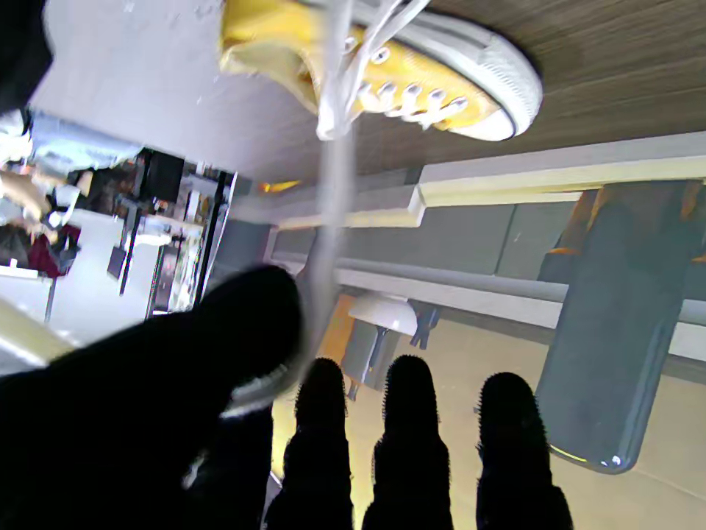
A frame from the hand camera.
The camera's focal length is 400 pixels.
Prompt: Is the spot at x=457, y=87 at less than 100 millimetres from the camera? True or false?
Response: False

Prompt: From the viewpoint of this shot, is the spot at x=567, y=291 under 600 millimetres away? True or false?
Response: True

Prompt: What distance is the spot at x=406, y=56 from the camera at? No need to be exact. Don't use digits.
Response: Two hundred fifty-three millimetres

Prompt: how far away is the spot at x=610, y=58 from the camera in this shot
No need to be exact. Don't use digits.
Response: Two hundred seventy-six millimetres

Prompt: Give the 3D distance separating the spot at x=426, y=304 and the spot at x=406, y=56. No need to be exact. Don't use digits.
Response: Three hundred nine millimetres

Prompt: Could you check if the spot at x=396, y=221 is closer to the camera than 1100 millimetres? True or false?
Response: True

